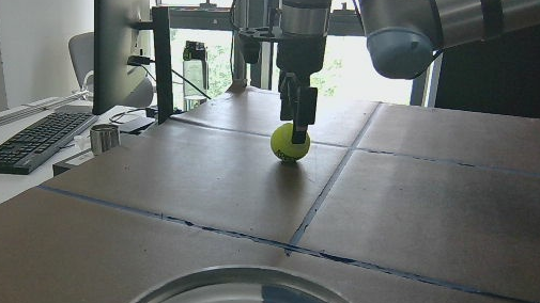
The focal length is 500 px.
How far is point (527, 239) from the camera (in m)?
0.609
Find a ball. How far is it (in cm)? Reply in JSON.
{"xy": [287, 150], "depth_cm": 83.6}
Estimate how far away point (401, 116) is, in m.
1.148
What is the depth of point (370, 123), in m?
1.090
